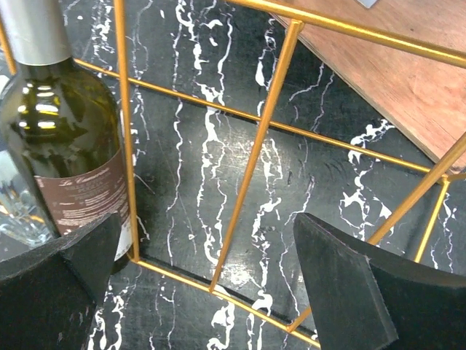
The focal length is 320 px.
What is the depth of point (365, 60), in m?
0.31
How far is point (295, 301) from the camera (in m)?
0.32
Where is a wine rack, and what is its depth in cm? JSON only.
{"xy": [459, 58], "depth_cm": 11.6}
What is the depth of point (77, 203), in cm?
21.5
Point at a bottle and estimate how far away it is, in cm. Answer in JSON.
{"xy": [58, 116], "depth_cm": 17.7}
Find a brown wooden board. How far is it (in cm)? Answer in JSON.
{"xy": [431, 96], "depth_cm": 29.5}
